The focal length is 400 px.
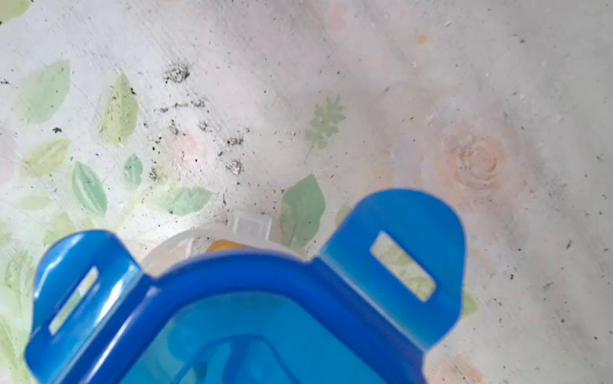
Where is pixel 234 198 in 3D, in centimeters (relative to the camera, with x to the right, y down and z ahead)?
(-5.2, 0.5, 27.5)

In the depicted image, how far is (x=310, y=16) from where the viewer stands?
287 millimetres

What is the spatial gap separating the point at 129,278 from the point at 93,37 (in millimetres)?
239

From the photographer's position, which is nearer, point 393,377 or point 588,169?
point 393,377

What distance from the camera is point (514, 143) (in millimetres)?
314

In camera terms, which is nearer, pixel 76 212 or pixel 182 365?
pixel 182 365

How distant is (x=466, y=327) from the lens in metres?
0.307

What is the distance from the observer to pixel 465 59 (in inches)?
12.13

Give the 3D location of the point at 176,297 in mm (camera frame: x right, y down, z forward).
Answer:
(-26, 20, 76)

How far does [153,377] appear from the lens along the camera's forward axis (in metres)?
0.075

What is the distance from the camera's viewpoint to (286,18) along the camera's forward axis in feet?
0.930

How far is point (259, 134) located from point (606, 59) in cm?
24.9

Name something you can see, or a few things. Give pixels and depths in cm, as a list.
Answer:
- lid (239, 381): 7.9 cm

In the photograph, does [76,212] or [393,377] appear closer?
[393,377]

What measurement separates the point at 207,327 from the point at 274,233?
0.664ft

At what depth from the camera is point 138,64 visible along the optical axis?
26.3cm

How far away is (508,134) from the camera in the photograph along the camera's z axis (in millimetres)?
314

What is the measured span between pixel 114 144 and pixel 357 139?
0.551 feet
